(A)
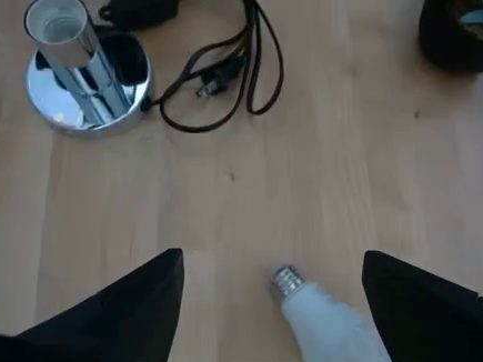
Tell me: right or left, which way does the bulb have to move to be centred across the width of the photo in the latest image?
left

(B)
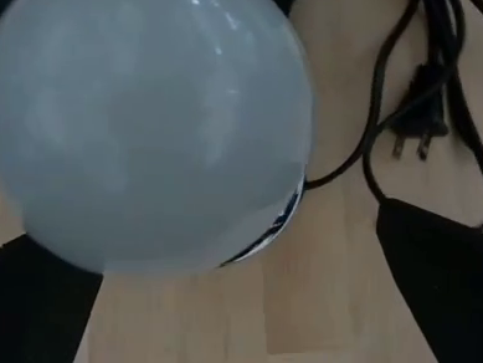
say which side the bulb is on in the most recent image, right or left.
left

